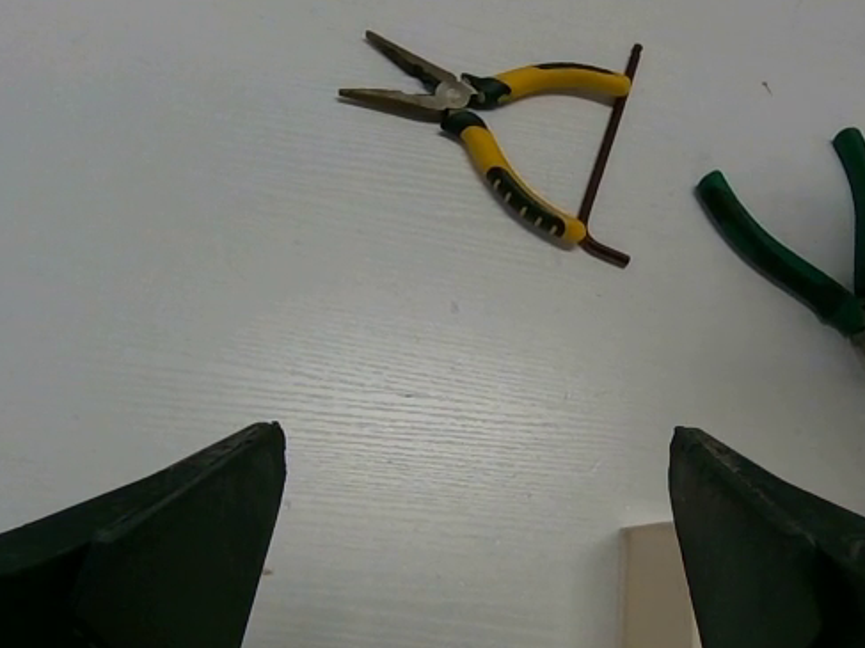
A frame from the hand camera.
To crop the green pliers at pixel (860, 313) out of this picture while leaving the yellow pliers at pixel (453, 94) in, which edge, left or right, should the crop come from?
right
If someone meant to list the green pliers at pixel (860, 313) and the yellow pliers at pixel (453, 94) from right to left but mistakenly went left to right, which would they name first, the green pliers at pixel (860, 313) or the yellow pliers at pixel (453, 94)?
the yellow pliers
